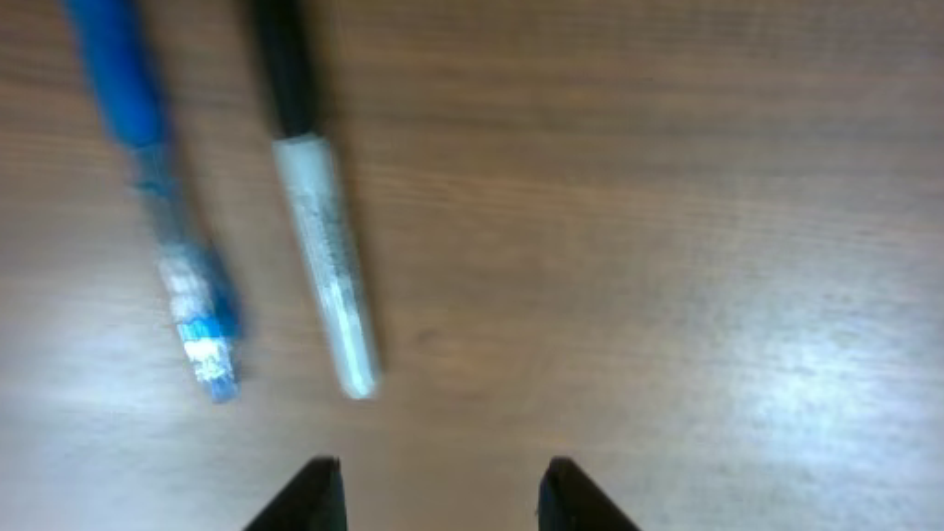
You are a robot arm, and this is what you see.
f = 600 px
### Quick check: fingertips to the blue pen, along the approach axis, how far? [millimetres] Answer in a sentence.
Ignoring sideways offset, the blue pen is ahead of the fingertips along the tool axis by 88 mm.

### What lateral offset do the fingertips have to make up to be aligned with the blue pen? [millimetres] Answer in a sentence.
Centering the tool tip on the blue pen calls for a sideways translation of 84 mm left.

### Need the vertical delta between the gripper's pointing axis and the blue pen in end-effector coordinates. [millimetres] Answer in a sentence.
To bring the jaws onto the blue pen vertically in the wrist view, the gripper should travel 67 mm up.

